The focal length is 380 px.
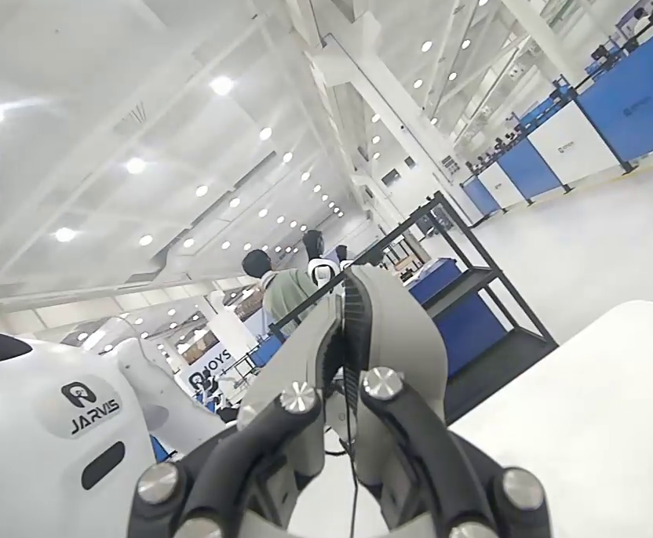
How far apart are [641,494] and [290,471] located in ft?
1.716

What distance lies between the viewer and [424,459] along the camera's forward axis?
2.66 inches

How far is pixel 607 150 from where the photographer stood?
4.191 m

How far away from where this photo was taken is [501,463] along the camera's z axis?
59.4 centimetres

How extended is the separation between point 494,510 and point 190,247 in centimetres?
710.3

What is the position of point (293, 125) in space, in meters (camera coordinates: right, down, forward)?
(-0.461, -2.241, 6.004)

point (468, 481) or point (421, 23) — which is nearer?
point (468, 481)

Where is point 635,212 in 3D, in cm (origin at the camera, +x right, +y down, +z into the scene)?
(273.1, -50.6, 321.5)

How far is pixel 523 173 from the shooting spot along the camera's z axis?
5.561 m

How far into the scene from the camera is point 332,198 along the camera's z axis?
689.4 centimetres

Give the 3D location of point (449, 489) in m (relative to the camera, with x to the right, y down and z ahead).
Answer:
(0.022, 0.039, 0.063)

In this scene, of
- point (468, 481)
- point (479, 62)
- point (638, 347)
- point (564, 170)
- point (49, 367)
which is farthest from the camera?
point (479, 62)

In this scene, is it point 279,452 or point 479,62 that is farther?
point 479,62

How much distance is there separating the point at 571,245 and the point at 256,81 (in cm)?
400.5

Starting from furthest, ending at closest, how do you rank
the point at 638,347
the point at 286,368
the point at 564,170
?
the point at 564,170, the point at 638,347, the point at 286,368

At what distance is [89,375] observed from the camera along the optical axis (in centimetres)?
42.2

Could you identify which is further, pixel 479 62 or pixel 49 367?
pixel 479 62

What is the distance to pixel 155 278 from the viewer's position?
267.11 inches

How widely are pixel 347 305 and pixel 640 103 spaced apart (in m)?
4.887

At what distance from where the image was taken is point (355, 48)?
463.6 centimetres

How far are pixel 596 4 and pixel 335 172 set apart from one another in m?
4.273

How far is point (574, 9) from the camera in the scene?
508.8 centimetres

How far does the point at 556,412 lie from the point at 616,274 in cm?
249.1
